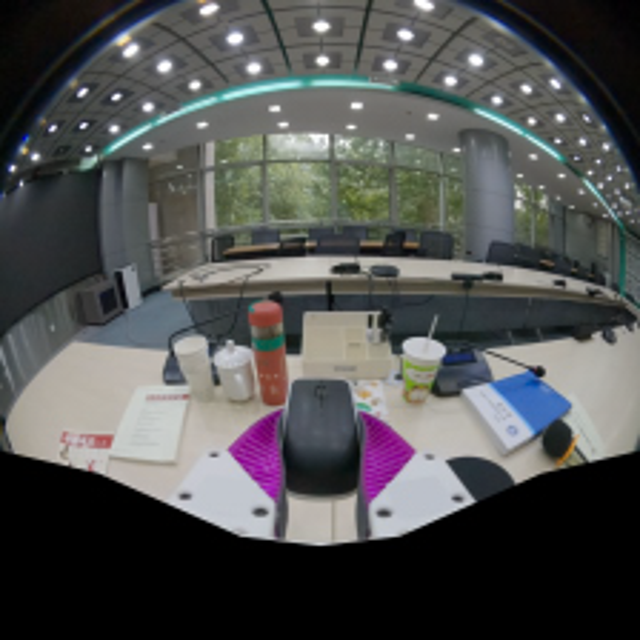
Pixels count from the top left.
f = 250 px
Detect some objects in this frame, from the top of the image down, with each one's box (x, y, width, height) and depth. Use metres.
red thermos bottle: [249, 300, 40, 106]; 0.453 m
beige desk organizer: [303, 311, 88, 69]; 0.637 m
white paper cup: [403, 337, 43, 66]; 0.447 m
white paper cup: [174, 337, 40, 66]; 0.473 m
white lidded teacup: [214, 340, 40, 60]; 0.480 m
white booklet: [111, 386, 78, 77]; 0.406 m
black round object: [446, 457, 68, 43]; 0.287 m

